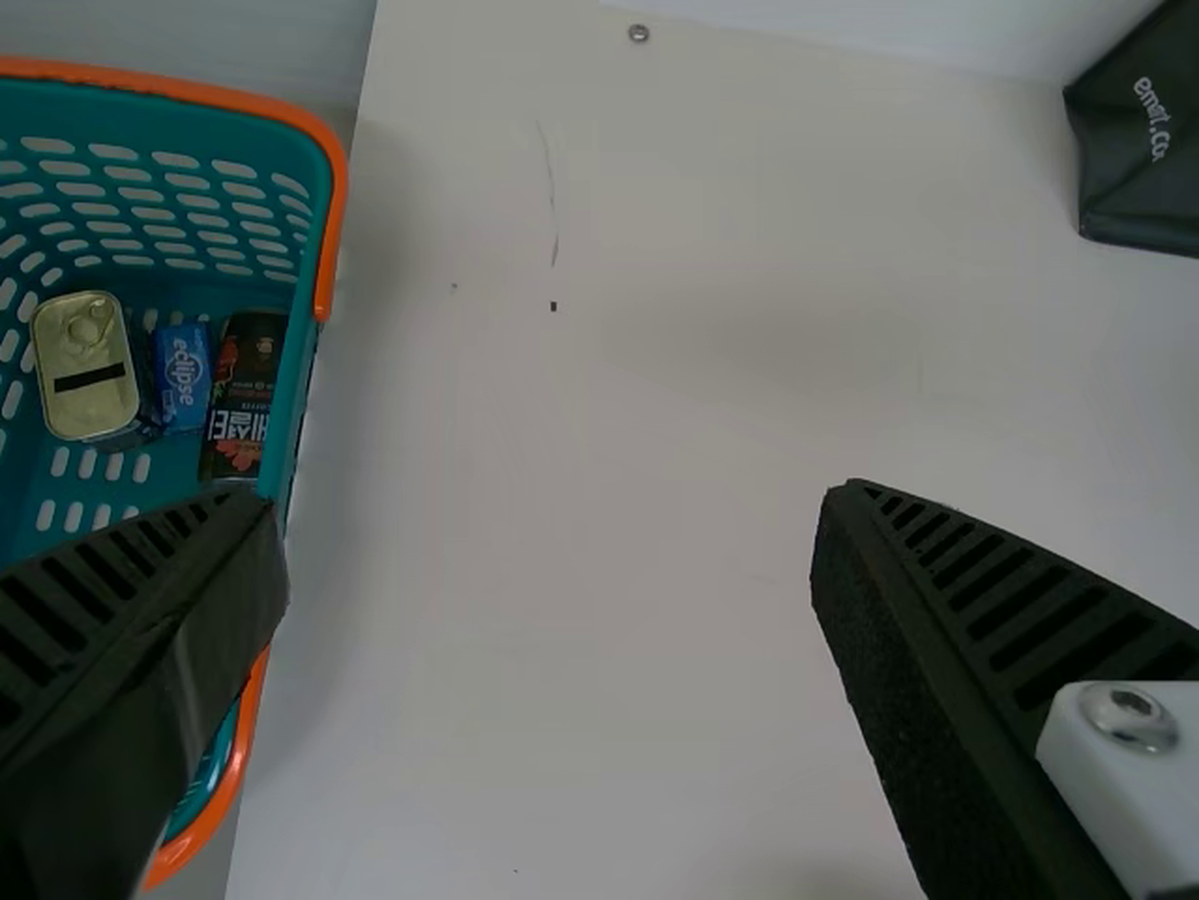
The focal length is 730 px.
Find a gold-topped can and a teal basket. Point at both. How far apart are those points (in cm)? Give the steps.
Gold-topped can: pixel (83, 366), depth ~ 47.0 cm
Teal basket: pixel (281, 160), depth ~ 40.5 cm
Difference in the image plane ~ 19.2 cm
Depth difference = 47.0 - 40.5 = 6.5 cm
Straight-line distance = sqrt(difference in the image plane**2 + depth difference**2) = sqrt(19.2**2 + 6.5**2) = 20.3 cm
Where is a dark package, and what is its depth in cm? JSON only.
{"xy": [246, 394], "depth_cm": 46.1}
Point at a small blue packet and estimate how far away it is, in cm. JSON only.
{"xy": [184, 374], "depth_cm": 50.1}
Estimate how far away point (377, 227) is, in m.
0.428
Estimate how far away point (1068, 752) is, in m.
0.063
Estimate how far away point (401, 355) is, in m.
0.410
